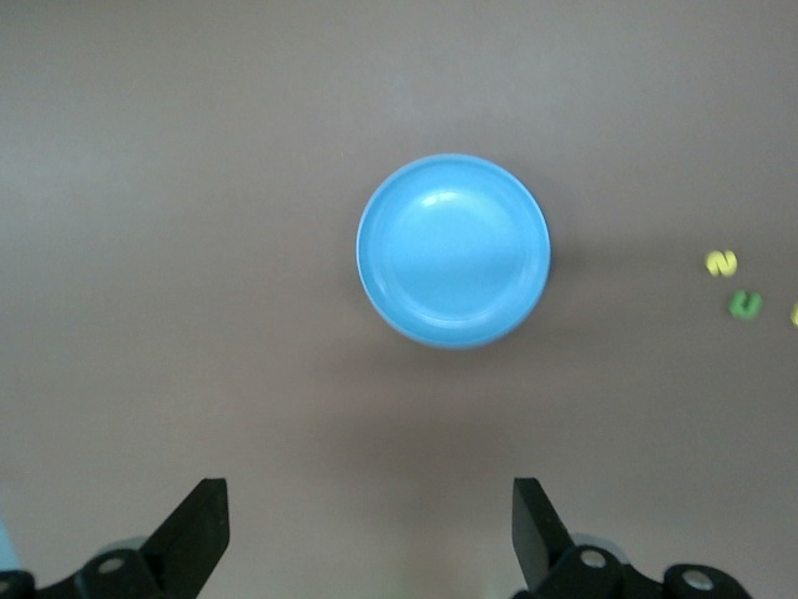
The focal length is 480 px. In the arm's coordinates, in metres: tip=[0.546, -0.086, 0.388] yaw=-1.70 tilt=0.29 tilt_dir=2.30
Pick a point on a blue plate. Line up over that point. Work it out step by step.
Blue plate: pixel (453, 233)
Going straight down, the gripper lands at: (460, 256)
Gap right in the picture ≈ -0.008 m
Gap up in the picture ≈ 0.023 m
Picture right, in the arm's axes = (cos(yaw), sin(yaw)) = (cos(-1.70), sin(-1.70)) = (-0.129, -0.992)
Picture up, in the arm's axes = (-sin(yaw), cos(yaw)) = (0.992, -0.129)
Move = gap right * picture right + gap up * picture up = -0.008 * (-0.129, -0.992) + 0.023 * (0.992, -0.129) = (0.024, 0.005) m
New position = tip + move = (0.546, -0.086) + (0.024, 0.005) = (0.570, -0.081) m
Length of the move = sqrt(0.024^2 + 0.005^2) = 0.025 m
Already lined up (within 0.02 m)? 0.025 >= 0.02, so no
